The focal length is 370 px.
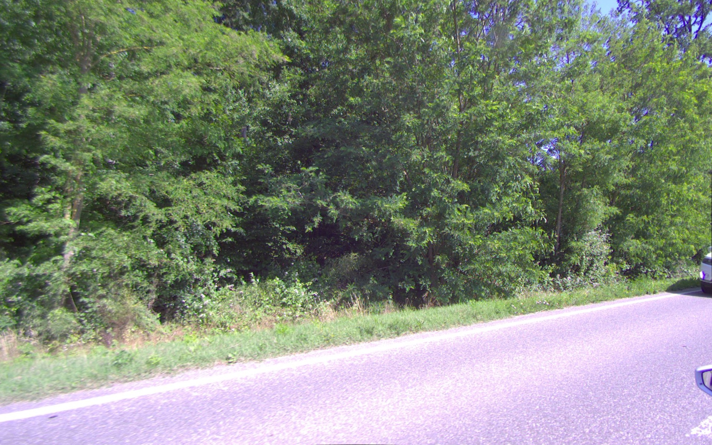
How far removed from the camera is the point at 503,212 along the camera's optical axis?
863cm

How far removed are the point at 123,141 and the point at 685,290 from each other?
1377 centimetres

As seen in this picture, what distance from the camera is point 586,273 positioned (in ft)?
43.3

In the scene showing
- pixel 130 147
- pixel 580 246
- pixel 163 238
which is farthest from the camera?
pixel 580 246

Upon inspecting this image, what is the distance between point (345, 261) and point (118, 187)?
5571mm

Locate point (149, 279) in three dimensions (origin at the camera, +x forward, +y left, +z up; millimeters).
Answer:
(9418, 5389, -1331)

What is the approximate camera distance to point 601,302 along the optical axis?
7894 mm

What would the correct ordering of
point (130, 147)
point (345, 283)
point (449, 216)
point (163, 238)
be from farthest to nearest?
1. point (345, 283)
2. point (163, 238)
3. point (449, 216)
4. point (130, 147)

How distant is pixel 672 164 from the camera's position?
16086 millimetres

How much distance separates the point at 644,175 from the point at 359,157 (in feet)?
39.0

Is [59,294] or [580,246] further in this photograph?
[580,246]

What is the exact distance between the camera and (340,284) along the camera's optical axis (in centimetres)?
1094

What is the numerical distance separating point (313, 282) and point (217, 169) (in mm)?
4080

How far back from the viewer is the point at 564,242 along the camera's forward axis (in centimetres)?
1328

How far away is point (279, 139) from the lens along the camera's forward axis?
14.8 meters

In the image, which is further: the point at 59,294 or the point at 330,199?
the point at 330,199

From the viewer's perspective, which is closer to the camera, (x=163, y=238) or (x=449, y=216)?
(x=449, y=216)

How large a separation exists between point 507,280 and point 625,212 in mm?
8231

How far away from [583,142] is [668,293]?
518 centimetres

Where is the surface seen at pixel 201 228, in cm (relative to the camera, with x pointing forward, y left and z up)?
(913, 392, -7)

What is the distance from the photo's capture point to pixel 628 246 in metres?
15.2

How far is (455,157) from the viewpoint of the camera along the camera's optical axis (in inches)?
408

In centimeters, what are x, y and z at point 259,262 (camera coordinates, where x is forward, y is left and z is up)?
(1231, 336, -121)
